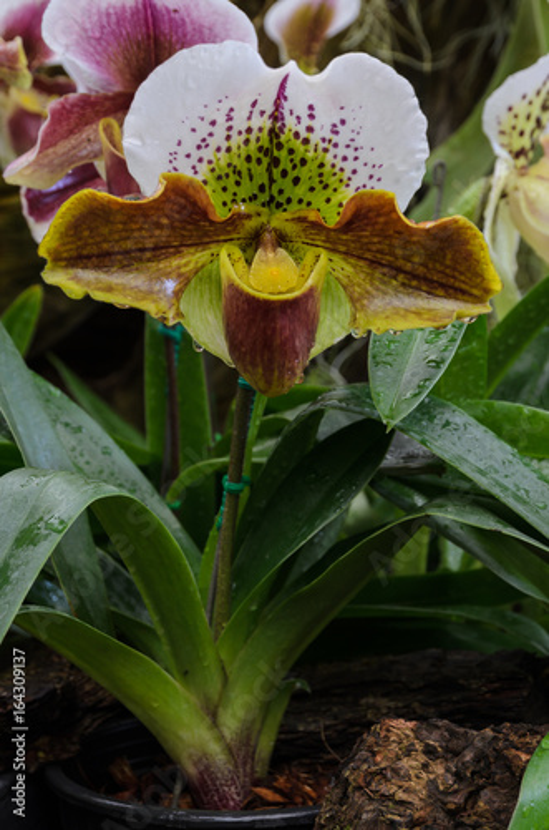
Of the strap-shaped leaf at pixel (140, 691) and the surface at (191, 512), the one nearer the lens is the strap-shaped leaf at pixel (140, 691).
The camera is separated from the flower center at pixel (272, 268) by 28.7 cm.
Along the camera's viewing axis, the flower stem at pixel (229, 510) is 32.3 cm out.
